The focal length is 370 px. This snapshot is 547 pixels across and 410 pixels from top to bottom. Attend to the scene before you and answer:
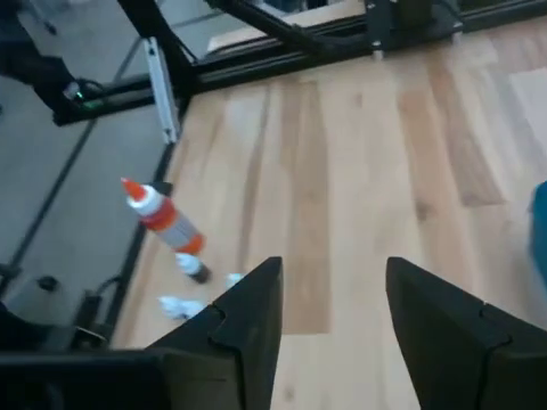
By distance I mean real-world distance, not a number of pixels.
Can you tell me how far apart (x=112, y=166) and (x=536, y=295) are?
84.22 inches

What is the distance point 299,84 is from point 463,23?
0.236m

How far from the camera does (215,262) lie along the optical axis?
410 millimetres

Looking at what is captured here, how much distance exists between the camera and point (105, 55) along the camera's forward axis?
301.0 centimetres

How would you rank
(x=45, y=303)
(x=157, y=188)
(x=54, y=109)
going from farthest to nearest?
(x=45, y=303)
(x=54, y=109)
(x=157, y=188)

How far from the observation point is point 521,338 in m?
0.057

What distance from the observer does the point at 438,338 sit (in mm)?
72

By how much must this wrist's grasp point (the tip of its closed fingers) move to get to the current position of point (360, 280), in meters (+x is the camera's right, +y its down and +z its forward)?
(0.064, 0.052, 0.232)

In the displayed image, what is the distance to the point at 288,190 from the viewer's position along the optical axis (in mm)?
435

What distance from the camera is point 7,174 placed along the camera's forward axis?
7.960ft

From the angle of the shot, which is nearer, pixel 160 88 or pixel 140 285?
pixel 140 285

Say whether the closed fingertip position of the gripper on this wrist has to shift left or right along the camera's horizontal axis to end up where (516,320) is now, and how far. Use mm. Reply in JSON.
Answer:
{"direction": "right", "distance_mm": 26}

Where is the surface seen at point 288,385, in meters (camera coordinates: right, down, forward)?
(0.013, 0.152, 0.309)

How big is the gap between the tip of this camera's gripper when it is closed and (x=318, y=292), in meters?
0.249

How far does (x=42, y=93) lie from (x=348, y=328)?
0.651 m

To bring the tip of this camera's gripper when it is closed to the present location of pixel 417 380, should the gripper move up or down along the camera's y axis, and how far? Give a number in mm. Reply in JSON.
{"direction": "down", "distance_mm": 22}

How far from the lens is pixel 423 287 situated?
0.081 m

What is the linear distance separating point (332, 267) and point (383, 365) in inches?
3.98

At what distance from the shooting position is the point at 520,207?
32.6 centimetres

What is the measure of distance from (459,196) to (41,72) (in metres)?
0.662

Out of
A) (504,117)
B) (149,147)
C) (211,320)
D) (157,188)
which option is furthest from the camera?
(149,147)

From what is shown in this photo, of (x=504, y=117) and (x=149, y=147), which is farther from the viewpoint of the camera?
(x=149, y=147)

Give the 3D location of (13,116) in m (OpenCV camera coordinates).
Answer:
(-1.959, -0.666, 2.912)

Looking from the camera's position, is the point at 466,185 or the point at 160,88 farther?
the point at 160,88

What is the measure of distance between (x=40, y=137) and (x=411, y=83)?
2757 mm

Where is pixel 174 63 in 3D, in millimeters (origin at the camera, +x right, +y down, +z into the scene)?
(-152, -221, 587)

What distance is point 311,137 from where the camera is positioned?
47.6 cm
